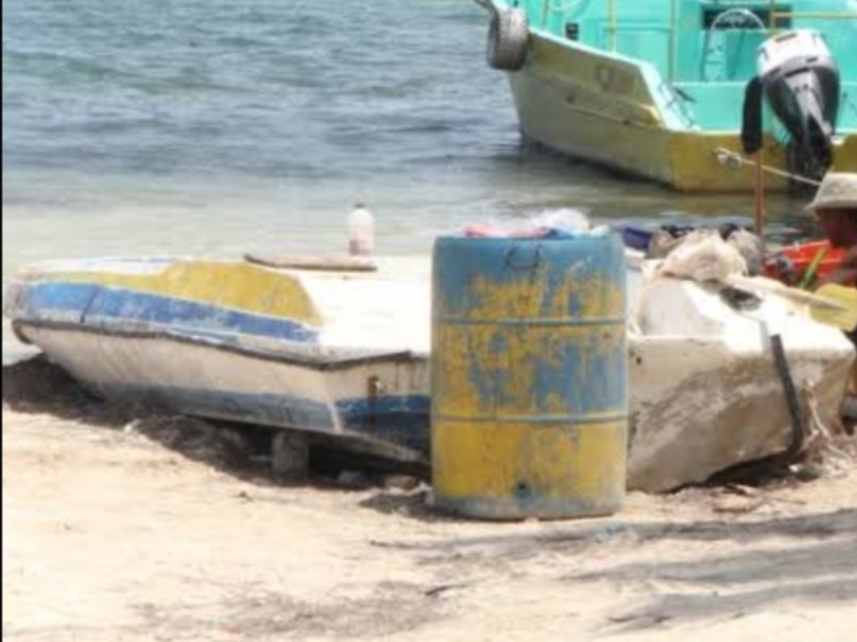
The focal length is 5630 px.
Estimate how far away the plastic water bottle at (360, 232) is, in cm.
2118.7
